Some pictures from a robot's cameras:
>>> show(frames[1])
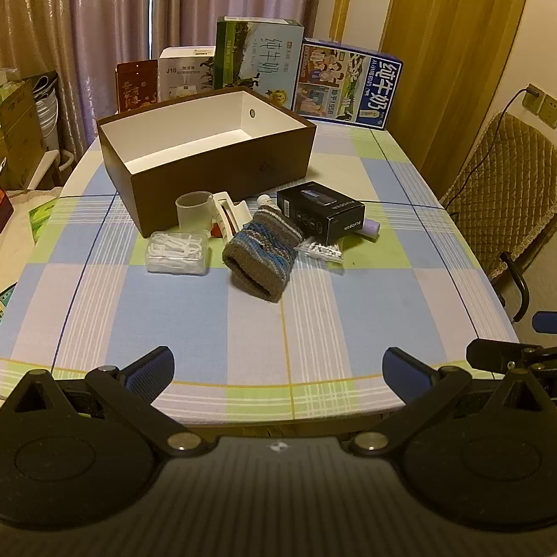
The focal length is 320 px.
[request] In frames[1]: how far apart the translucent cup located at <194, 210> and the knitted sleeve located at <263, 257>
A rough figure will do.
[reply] 12 cm or so.
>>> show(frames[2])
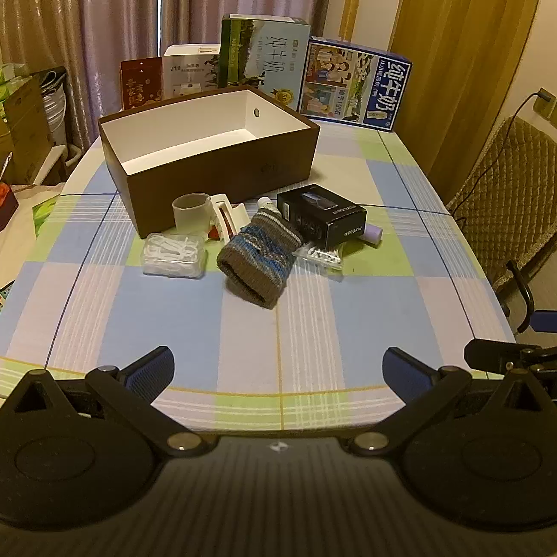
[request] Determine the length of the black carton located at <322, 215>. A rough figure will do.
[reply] around 15 cm
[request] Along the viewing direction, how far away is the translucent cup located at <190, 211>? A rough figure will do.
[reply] Close to 42 cm.
